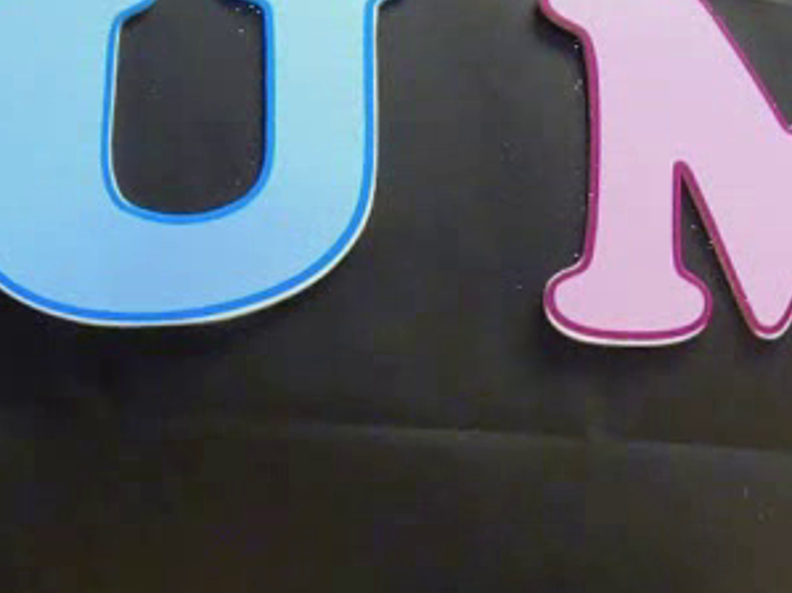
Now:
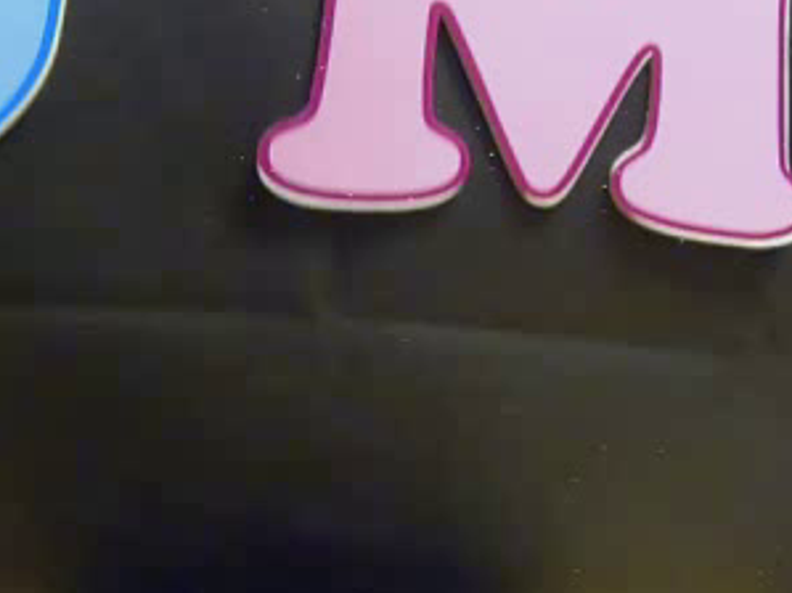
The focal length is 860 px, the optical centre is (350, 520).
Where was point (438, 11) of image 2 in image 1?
[679, 170]
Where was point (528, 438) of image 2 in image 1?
[758, 537]
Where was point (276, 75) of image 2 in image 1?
[550, 222]
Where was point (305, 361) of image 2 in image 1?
[581, 473]
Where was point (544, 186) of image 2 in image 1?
[769, 322]
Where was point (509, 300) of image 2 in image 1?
[743, 420]
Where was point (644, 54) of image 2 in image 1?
out of view
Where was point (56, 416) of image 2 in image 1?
[366, 517]
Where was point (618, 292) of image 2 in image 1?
out of view
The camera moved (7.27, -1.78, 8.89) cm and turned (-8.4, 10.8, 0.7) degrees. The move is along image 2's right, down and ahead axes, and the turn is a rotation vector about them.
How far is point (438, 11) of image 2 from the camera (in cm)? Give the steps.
Match in image 1: (679, 170)
Lens distortion: too large to triangulate
Depth by eye ≈ 40.3 cm
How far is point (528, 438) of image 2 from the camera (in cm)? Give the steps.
Match in image 1: (758, 537)
Lens distortion: too large to triangulate
Depth by eye ≈ 53.6 cm
